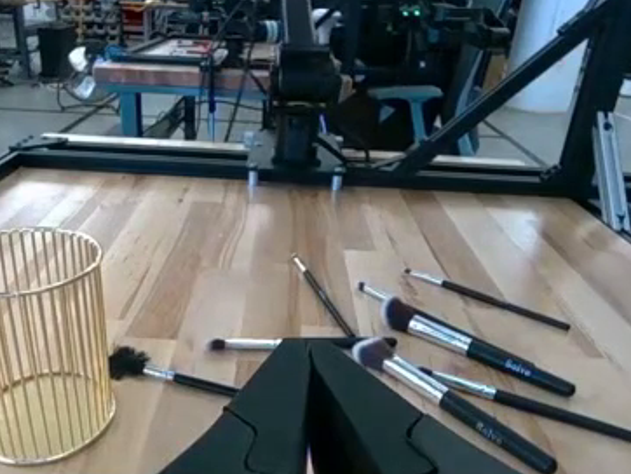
Which sideways direction, right or left, would bring the gripper nearer to the black handle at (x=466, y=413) as the camera sees it?
a: right
b: left
-> a
To keep the black handle in view, which half of the photo should you cover, the right or left?
a: left
b: right
-> a
